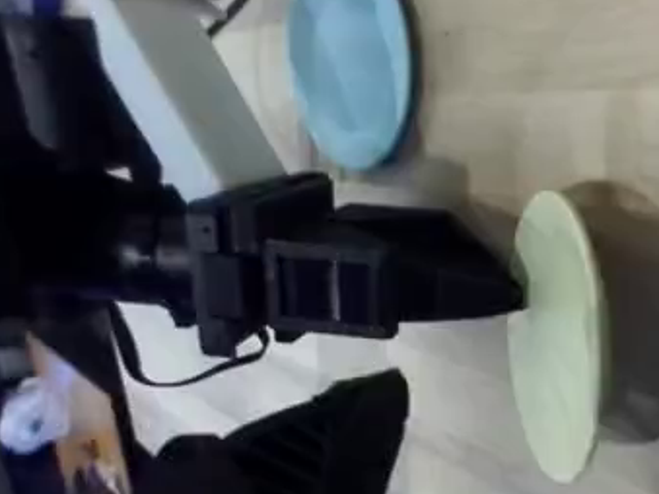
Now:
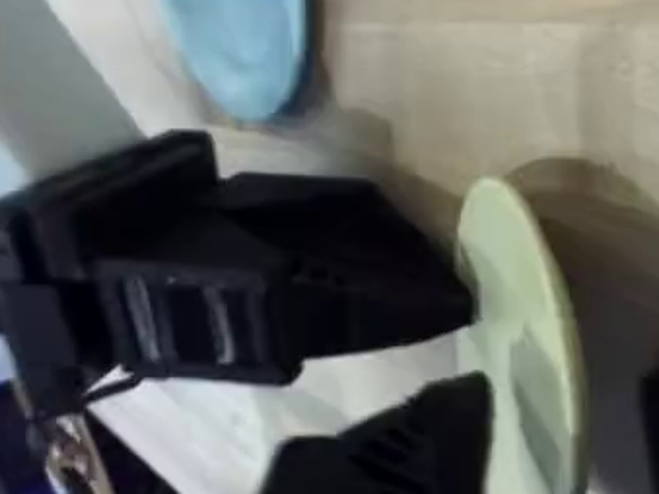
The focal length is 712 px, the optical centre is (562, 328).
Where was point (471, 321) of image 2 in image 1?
[521, 308]
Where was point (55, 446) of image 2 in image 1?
out of view
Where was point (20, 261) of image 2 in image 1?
[217, 238]
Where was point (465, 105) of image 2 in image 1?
[525, 149]
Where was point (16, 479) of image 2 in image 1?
out of view
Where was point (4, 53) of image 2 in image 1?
[210, 106]
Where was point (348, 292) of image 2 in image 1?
[436, 274]
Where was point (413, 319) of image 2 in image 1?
[479, 299]
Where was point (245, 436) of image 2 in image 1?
hidden
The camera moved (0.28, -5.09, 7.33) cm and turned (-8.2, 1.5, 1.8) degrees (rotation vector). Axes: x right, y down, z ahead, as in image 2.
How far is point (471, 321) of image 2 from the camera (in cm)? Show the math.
Same point in image 1: (521, 308)
Lens distortion: small
Without the rotation = (521, 308) rotated by (8.2, -1.5, -1.8) degrees = (499, 206)
Parallax in y = 206 − 321 = -115 px
Pixels from centre = 206 − 328 = -122 px
Depth = (focal length × move down − pixels from centre × move ahead) / parallax = (712 × (-5.09) − (-122) × 7.33) / (-115) = (-3624.08 − (-894.26)) / (-115) = -2729.82 / (-115) = 23.7 cm
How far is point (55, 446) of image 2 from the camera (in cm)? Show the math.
Same point in image 1: out of view, so can't triangulate
Depth ≈ 136.1 cm
